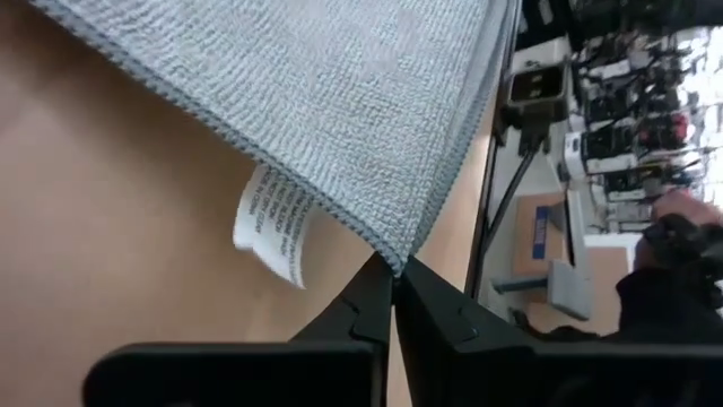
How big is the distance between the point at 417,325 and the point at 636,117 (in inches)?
213.45

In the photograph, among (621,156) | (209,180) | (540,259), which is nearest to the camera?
(209,180)

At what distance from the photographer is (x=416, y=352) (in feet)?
0.257

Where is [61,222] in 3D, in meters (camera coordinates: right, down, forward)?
(-0.067, 0.003, 0.081)

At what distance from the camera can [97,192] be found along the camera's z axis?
0.086 metres

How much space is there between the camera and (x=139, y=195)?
0.094 metres

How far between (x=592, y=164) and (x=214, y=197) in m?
5.443

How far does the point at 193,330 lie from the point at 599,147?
5489 millimetres

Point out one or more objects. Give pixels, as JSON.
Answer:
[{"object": "white care label", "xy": [273, 222]}]

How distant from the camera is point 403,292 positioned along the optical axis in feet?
0.281

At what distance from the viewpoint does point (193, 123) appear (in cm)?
10.7

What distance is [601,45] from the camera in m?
0.697

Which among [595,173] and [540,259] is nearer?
[540,259]

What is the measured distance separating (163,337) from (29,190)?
4.6 cm

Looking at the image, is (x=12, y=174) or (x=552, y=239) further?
(x=552, y=239)

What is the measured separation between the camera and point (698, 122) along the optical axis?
3807 millimetres

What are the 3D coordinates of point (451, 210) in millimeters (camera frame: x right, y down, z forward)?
(56, 3, 236)

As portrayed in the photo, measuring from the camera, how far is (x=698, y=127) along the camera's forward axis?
379.5 cm
